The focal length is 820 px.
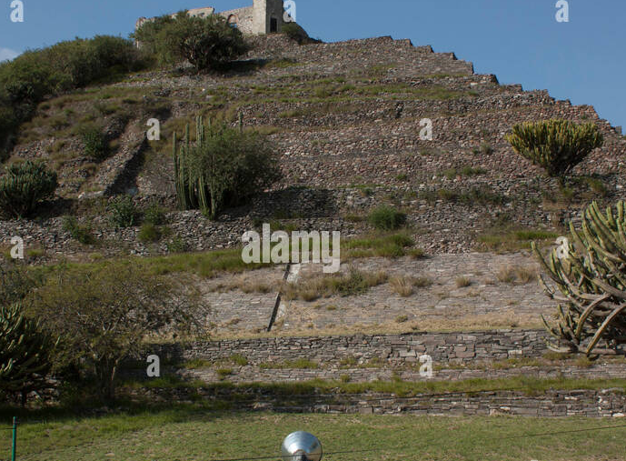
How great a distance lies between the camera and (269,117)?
48.7 m

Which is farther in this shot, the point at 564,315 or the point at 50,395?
the point at 50,395

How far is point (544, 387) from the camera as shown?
1908 cm

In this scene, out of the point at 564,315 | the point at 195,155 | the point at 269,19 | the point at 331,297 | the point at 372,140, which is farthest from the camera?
the point at 269,19

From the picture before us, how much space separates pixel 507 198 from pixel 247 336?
1502 centimetres

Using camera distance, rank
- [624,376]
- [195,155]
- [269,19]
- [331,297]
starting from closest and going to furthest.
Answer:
[624,376] → [331,297] → [195,155] → [269,19]

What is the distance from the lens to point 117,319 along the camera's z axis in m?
20.9

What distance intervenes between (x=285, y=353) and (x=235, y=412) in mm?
3760

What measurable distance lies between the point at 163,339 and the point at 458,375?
354 inches

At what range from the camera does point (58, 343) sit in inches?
775

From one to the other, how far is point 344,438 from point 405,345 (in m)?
6.83

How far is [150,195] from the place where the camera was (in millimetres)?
40249

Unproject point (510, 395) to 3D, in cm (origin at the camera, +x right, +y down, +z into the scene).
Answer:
(460, 386, 1904)

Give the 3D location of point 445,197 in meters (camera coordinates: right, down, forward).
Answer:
(5.71, -1.39, 35.75)

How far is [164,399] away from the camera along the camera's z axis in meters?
21.4

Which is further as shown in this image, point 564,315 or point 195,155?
point 195,155

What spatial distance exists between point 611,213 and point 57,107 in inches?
1834

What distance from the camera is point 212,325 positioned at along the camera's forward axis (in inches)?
991

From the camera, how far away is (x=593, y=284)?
13.5 metres

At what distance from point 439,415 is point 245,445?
217 inches

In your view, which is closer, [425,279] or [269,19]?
[425,279]

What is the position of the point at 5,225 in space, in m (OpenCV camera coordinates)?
(-13.93, -0.25, 36.91)

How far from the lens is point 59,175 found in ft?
147
